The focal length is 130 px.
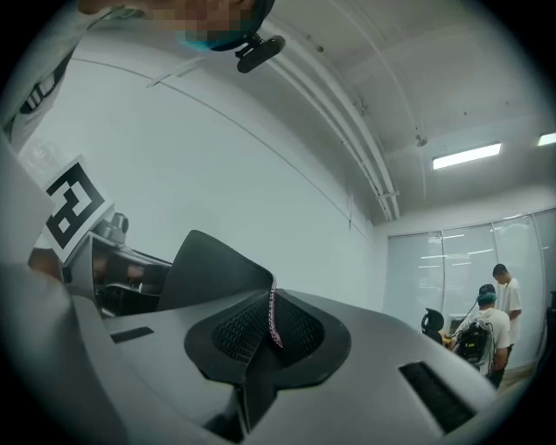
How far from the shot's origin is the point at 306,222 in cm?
119.5

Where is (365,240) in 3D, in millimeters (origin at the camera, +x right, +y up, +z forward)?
(1611, -337, 2151)

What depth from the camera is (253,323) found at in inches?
3.19

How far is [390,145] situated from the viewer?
1.75m

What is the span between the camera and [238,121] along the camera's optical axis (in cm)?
89.5

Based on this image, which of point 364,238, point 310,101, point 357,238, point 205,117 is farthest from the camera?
point 364,238

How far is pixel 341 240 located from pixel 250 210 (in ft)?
4.10

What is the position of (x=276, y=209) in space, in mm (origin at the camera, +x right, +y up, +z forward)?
(-10, 101, 1006)

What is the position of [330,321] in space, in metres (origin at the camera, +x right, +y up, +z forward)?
(0.028, -0.054, 0.059)

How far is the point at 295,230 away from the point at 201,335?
106.6 cm

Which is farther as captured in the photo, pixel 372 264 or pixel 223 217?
pixel 372 264

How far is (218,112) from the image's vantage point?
0.81 m

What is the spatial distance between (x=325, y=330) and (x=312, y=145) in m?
1.85

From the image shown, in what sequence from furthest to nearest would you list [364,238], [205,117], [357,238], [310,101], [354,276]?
[364,238], [357,238], [354,276], [310,101], [205,117]

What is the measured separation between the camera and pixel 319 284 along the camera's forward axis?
116.6cm

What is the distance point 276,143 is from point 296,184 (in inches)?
17.11

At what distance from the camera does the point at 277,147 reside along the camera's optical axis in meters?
1.12

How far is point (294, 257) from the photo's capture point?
3.388 ft

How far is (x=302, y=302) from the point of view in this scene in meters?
0.08

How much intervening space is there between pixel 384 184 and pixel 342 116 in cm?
131.2

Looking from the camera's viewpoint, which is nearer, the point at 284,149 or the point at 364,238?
the point at 284,149

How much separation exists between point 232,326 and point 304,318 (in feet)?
0.14

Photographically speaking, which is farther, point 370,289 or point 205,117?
point 370,289
